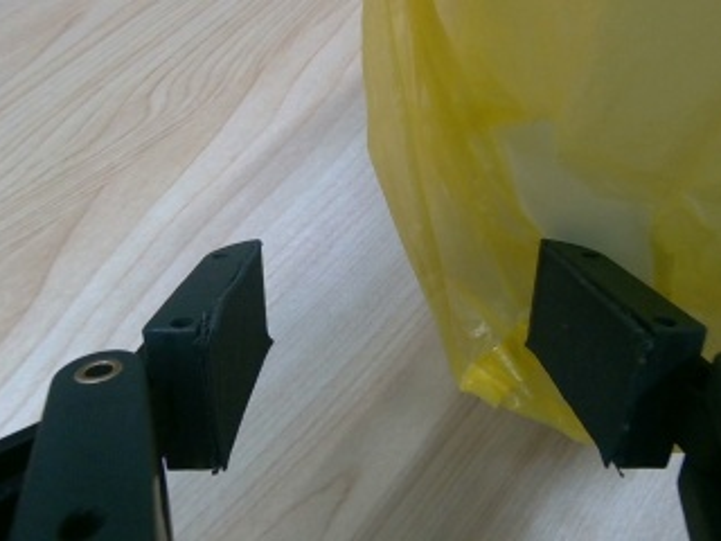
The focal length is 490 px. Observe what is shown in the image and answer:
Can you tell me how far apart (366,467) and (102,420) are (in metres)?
0.085

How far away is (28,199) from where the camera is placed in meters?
0.179

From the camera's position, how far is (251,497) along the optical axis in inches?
5.07

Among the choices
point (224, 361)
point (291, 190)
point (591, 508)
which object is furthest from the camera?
point (291, 190)

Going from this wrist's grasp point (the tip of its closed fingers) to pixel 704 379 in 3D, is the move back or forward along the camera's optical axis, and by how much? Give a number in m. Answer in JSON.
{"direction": "back", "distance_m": 0.039}

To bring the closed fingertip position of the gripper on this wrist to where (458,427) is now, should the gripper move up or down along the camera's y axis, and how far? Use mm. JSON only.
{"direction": "down", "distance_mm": 41}

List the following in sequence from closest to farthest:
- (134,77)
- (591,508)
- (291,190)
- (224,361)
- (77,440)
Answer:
(77,440) < (224,361) < (591,508) < (291,190) < (134,77)

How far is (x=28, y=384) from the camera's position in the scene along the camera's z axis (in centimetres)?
14.6

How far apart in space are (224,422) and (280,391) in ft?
0.208

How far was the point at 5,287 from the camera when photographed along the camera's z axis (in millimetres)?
162

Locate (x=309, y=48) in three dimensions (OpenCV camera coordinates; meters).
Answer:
(-0.022, -0.096, 0.211)

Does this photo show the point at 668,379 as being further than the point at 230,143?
No

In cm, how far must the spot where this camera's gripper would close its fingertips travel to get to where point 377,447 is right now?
5.1

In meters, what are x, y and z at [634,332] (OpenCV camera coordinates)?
(0.041, 0.009, 0.073)

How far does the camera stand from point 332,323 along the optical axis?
0.151m

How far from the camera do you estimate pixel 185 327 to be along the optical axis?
0.073 meters

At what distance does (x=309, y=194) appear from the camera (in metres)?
0.174

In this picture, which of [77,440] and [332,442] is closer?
[77,440]

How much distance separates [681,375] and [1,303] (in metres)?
0.187

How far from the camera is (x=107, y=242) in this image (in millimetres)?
168

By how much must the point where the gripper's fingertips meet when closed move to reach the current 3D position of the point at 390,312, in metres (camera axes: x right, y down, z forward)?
(-0.001, 0.011, 0.040)

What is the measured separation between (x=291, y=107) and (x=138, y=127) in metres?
0.061

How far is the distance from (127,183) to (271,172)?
54 mm

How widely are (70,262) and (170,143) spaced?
2.26 inches

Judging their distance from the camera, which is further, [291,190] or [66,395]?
[291,190]

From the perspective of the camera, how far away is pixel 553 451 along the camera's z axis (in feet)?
0.431

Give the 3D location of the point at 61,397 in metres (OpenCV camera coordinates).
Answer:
(-0.040, 0.017, 0.065)
